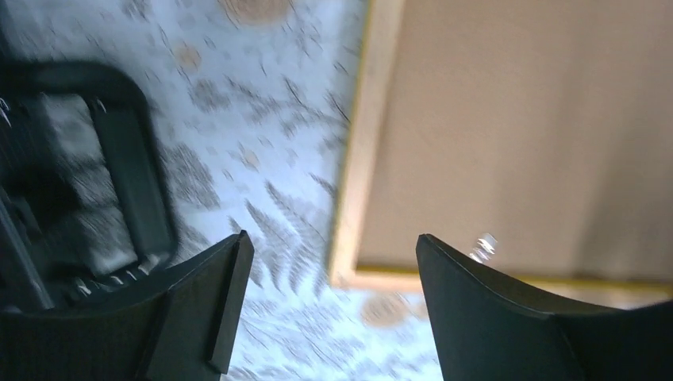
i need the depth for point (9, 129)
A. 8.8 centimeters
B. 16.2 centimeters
B
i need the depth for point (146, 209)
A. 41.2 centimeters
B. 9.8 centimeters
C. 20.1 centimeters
C
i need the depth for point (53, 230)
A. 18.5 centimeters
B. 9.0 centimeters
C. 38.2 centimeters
A
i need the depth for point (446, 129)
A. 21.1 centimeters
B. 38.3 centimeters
A
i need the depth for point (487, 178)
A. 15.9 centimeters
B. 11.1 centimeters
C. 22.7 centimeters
C
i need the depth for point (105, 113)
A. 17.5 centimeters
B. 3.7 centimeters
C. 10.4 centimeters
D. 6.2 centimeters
A
